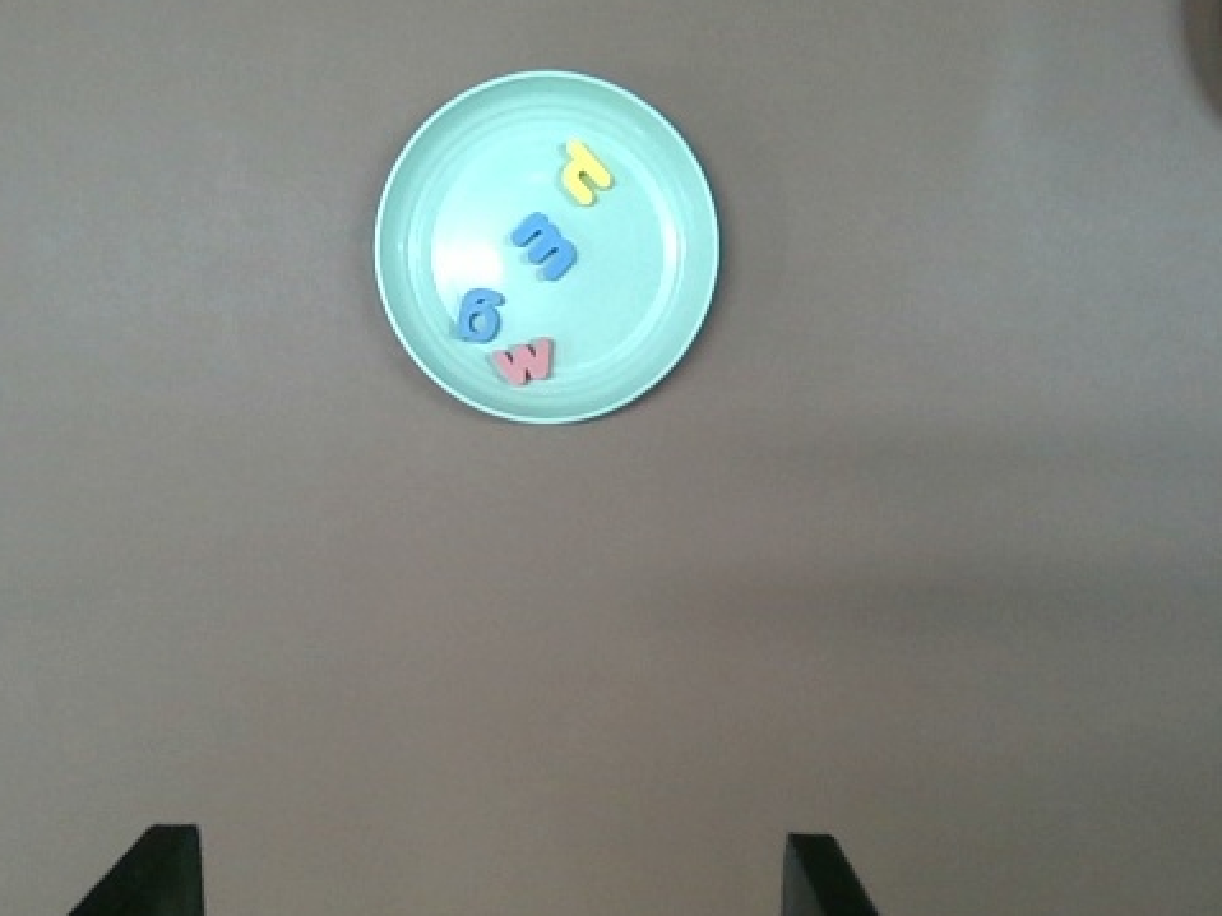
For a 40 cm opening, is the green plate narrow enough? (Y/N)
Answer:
Y.
